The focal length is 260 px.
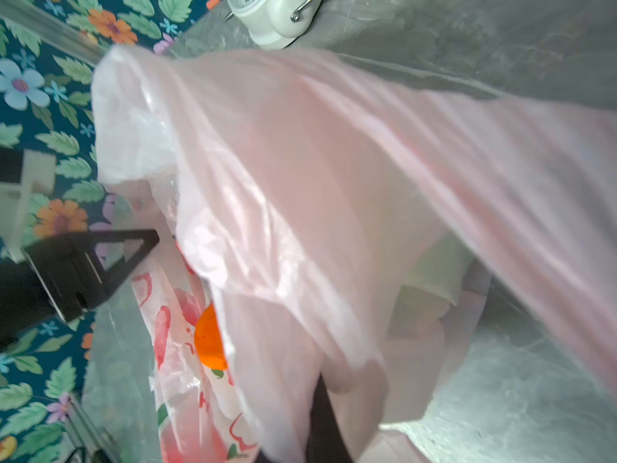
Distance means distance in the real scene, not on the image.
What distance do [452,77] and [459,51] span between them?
1.9 centimetres

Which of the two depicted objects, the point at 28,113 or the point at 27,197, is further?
the point at 28,113

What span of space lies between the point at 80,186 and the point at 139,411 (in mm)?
494

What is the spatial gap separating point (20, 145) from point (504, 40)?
80.5cm

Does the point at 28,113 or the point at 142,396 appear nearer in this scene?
the point at 142,396

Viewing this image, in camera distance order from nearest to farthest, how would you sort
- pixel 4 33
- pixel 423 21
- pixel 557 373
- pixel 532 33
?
pixel 557 373 < pixel 532 33 < pixel 423 21 < pixel 4 33

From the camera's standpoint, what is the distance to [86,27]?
0.531 meters

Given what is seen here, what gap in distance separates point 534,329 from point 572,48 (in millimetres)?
158

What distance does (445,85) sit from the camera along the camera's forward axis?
0.195 metres

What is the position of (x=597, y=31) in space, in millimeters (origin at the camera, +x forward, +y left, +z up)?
(151, -166, 108)

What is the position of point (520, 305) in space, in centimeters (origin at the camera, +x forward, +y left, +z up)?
(15.7, -12.3, -4.0)

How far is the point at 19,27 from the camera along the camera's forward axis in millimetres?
502

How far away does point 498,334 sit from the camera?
161 millimetres

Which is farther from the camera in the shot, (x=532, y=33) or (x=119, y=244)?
(x=119, y=244)

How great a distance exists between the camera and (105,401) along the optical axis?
0.468m

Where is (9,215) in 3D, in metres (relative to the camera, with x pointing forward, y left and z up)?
(0.205, 0.245, 0.012)

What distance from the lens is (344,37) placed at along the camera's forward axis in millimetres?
255

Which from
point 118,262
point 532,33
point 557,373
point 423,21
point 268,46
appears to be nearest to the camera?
point 557,373

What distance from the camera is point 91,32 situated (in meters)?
0.542

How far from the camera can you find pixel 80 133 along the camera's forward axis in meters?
0.588

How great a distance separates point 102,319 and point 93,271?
0.394 m

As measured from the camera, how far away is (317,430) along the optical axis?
63 millimetres

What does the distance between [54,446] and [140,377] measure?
1.381 ft
